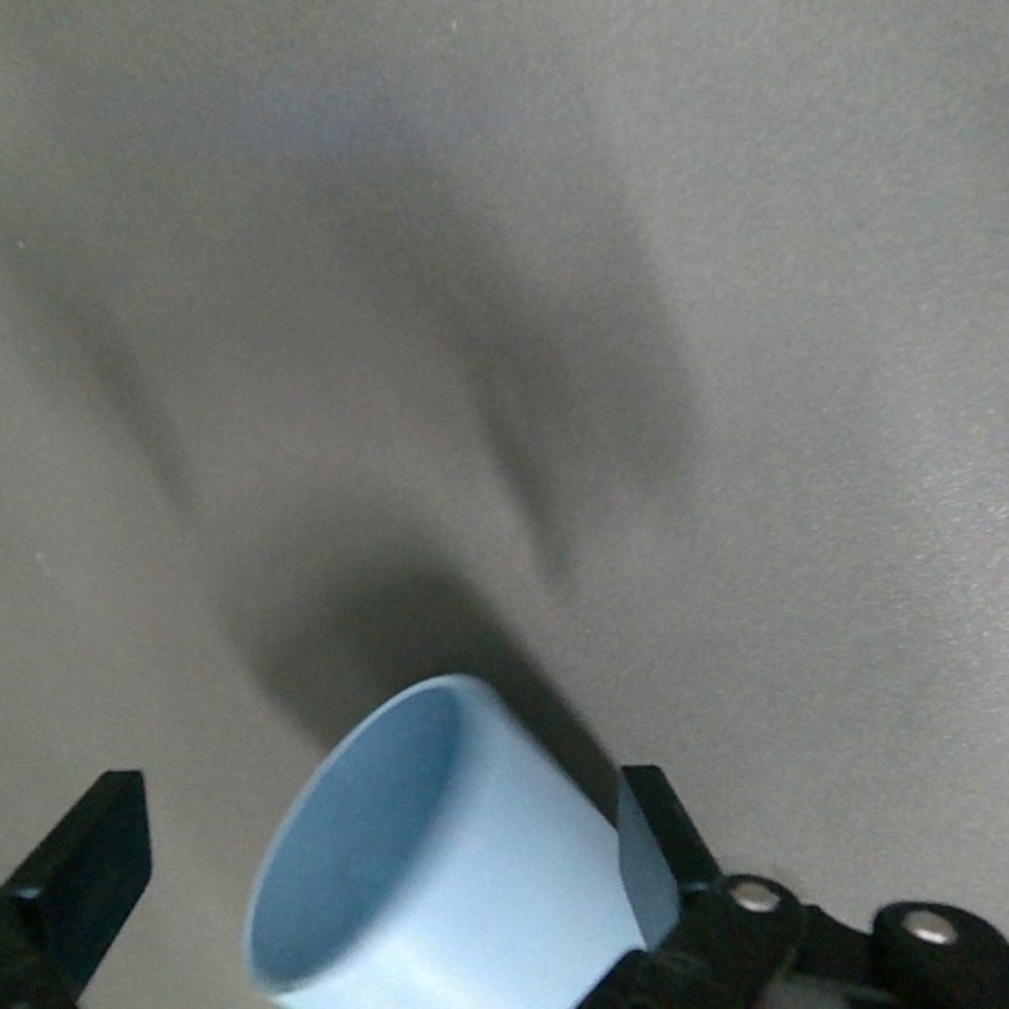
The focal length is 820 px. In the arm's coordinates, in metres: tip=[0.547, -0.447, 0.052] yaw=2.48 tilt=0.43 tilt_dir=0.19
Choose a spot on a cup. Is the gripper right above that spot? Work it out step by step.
Cup: pixel (438, 873)
Spot straight below the gripper: (432, 726)
Gap right in the image ≈ 0.014 m
Gap up in the image ≈ 0.001 m
Image right, in the arm's axes = (cos(yaw), sin(yaw)) = (cos(2.48), sin(2.48)) = (-0.789, 0.614)
Image up, in the arm's axes = (-sin(yaw), cos(yaw)) = (-0.614, -0.789)
Move = gap right × image right + gap up × image up = 0.014 × (-0.789, 0.614) + 0.001 × (-0.614, -0.789) = (-0.012, 0.008) m
Goal = tip + move = (0.547, -0.447) + (-0.012, 0.008) = (0.535, -0.439) m
Distance to move = √((-0.012)² + 0.008²) = 0.014 m
Lined up (within 0.02 m)? 0.014 < 0.02, so yes
